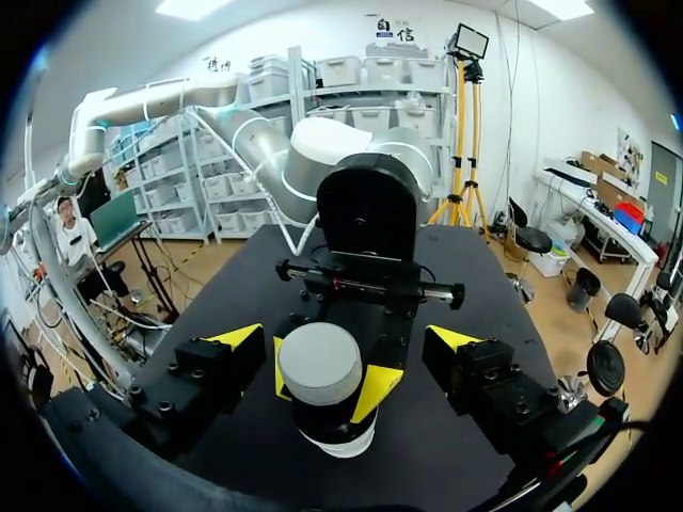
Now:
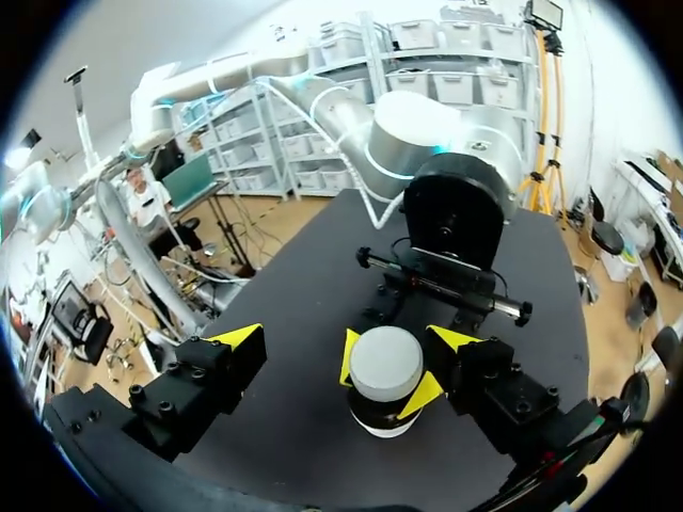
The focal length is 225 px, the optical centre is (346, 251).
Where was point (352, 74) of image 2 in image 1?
[275, 112]
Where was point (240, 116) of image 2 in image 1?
[165, 154]
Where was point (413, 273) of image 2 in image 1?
[334, 274]
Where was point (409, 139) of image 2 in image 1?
[323, 159]
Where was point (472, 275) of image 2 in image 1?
[394, 267]
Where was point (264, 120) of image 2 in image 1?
[187, 158]
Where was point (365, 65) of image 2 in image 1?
[288, 103]
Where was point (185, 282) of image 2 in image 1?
[114, 330]
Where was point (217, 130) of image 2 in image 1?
[142, 168]
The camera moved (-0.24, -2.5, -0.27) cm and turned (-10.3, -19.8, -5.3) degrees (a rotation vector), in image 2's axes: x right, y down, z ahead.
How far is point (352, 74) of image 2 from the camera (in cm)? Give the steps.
Match in image 1: (275, 112)
Lens distortion: too large to triangulate
Depth by eye ~ 144.5 cm
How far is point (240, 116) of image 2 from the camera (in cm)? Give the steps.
Match in image 1: (165, 154)
Lens distortion: too large to triangulate
Depth by eye ~ 212.0 cm
